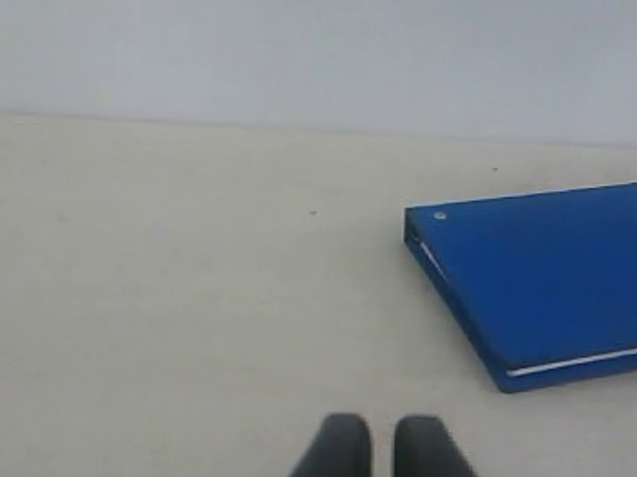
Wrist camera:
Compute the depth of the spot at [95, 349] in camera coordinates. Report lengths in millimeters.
It's about 456 mm away.
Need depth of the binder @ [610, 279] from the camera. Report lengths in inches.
The binder @ [610, 279] sits about 18.6 in away.
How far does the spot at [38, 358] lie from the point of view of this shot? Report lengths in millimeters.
451 mm, roughly.
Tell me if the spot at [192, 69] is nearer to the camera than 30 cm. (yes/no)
no
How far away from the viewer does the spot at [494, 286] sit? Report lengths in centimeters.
Maybe 47.1 cm.
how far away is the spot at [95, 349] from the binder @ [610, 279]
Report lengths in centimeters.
~27.2 cm
